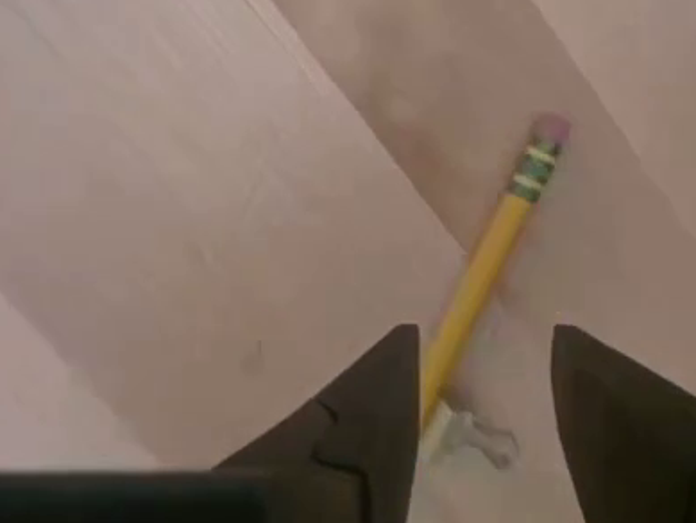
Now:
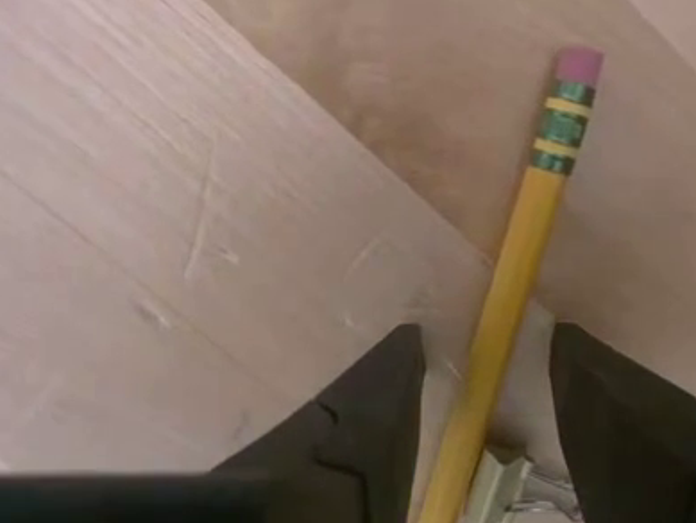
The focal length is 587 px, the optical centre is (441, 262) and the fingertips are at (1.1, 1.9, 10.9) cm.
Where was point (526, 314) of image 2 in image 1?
[488, 300]
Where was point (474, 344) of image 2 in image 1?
[444, 319]
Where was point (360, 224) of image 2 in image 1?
[378, 214]
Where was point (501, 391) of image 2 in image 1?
[458, 359]
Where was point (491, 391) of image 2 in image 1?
[449, 357]
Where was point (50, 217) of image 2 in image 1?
[146, 175]
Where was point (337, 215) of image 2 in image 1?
[362, 204]
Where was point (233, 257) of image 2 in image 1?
[276, 221]
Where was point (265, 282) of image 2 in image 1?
[298, 243]
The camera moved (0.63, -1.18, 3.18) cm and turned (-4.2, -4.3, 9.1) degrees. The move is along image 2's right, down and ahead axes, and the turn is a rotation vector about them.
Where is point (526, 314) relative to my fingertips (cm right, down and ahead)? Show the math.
Same point in image 1: (488, 300)
Lens distortion: small
Corrected for the turn = (488, 300) rotated by (4.2, 4.3, -9.1) degrees = (534, 246)
Parallax in y = 246 - 314 = -68 px
Pixels from centre = 246 - 262 = -16 px
Depth = (focal length * move down - pixels from centre * move ahead) / parallax = (587 * (-1.18) - (-16) * 3.18) / (-68) = (-692.66 - (-50.88)) / (-68) = -641.78 / (-68) = 9.4 cm
Right of the camera = (x - centre x) * depth / focal length = (526 - 441) * 9.4 / 587 = 1.4 cm
Down from the camera = (y - centre y) * depth / focal length = (314 - 262) * 9.4 / 587 = 0.8 cm
Offset = (right, down, depth) - fingertips = (1.4, 0.8, 9.4) - (1.1, 1.9, 10.9) = (0.3, -1.1, -1.5) cm
Between the fingers? maybe
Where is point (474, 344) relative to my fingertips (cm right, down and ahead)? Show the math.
Same point in image 1: (444, 319)
Lens distortion: small
Corrected for the turn = (444, 319) rotated by (4.2, 4.3, -9.1) degrees = (493, 271)
Parallax in y = 271 - 344 = -73 px
Pixels from centre = 271 - 262 = 9 px
Depth = (focal length * move down - pixels from centre * move ahead) / parallax = (587 * (-1.18) - 9 * 3.18) / (-73) = (-692.66 - 28.62) / (-73) = -721.28 / (-73) = 9.9 cm
Right of the camera = (x - centre x) * depth / focal length = (474 - 441) * 9.9 / 587 = 0.6 cm
Down from the camera = (y - centre y) * depth / focal length = (344 - 262) * 9.9 / 587 = 1.4 cm
Offset = (right, down, depth) - fingertips = (0.6, 1.4, 9.9) - (1.1, 1.9, 10.9) = (-0.5, -0.5, -1.0) cm
Between the fingers? yes
